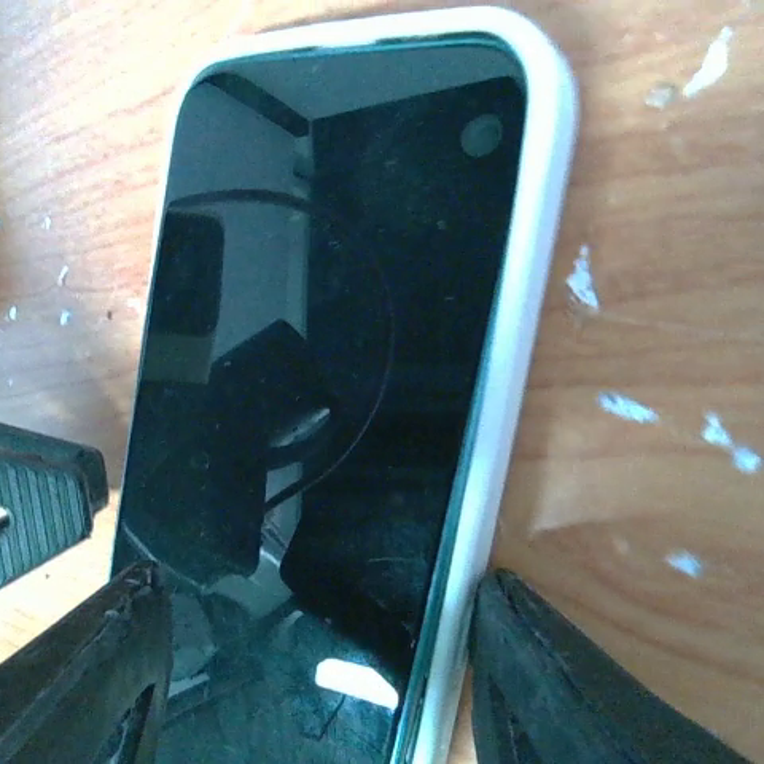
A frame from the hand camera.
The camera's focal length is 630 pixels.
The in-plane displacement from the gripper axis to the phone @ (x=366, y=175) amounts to 0.006 m to the right and 0.057 m up.
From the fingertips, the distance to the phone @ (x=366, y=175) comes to 0.064 m.
